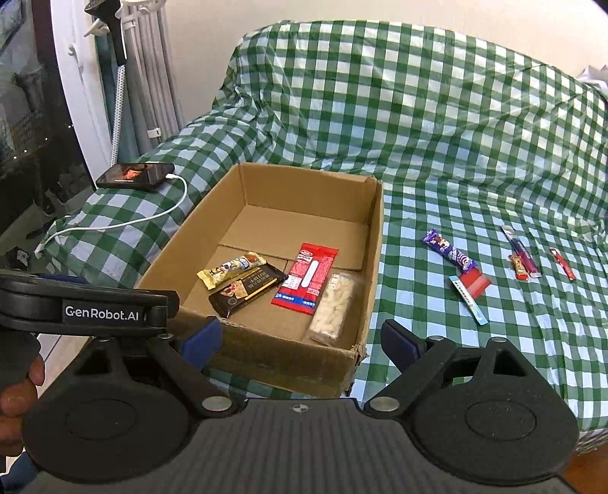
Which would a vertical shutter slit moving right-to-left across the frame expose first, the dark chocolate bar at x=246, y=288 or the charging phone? the dark chocolate bar
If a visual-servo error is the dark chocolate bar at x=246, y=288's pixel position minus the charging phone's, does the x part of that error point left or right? right
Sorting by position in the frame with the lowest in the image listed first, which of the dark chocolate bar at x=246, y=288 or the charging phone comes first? the dark chocolate bar
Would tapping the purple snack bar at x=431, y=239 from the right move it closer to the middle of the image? yes
